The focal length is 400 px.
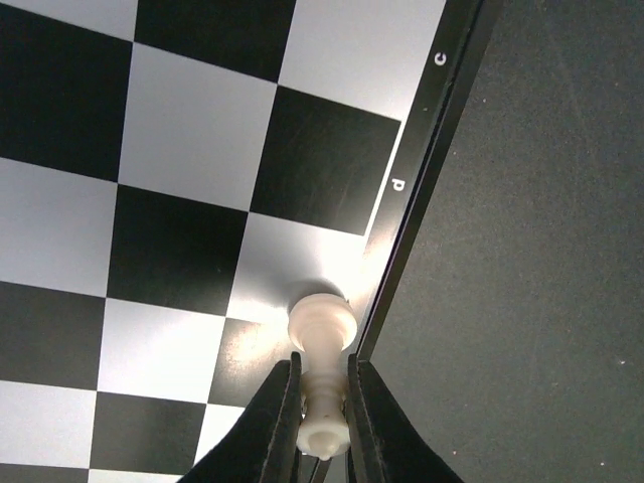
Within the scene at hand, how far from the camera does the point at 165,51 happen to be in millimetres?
85

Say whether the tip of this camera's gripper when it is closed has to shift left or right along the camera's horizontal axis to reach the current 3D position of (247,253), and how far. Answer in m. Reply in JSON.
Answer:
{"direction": "left", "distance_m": 0.021}

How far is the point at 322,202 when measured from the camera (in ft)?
0.335

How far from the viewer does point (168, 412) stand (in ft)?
0.394

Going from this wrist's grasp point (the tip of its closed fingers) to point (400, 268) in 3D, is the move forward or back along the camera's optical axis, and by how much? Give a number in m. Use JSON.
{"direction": "forward", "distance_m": 0.019}

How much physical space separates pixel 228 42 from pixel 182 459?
0.125 meters

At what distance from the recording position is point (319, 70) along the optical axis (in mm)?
91

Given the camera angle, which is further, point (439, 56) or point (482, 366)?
point (482, 366)

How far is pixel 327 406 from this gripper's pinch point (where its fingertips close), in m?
0.013

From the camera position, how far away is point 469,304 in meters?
0.140

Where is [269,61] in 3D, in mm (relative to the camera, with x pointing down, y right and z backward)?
(-41, -12, -88)

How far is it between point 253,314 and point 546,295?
107mm

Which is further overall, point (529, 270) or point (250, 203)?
point (529, 270)

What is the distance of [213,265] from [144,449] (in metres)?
0.069

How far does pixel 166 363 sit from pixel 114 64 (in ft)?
0.259

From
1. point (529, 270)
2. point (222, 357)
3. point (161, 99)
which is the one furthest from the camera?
point (529, 270)

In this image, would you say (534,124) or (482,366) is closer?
(534,124)

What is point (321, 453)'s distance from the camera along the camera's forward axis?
81mm

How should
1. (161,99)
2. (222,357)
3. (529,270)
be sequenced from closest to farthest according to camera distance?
1. (161,99)
2. (222,357)
3. (529,270)

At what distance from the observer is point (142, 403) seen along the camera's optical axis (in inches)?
4.63

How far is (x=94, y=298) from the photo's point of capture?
10.3cm

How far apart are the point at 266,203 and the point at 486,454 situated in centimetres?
15.2

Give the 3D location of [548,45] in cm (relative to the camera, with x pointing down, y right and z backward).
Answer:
(-5.6, 6.4, -11.1)

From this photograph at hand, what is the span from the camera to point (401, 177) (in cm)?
10.3

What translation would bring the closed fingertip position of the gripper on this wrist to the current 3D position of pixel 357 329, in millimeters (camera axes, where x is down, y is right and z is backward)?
(-8, 10, -22)

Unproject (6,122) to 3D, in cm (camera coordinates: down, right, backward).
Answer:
(-2.7, -7.0, -8.6)

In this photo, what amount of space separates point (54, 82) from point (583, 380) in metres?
0.206
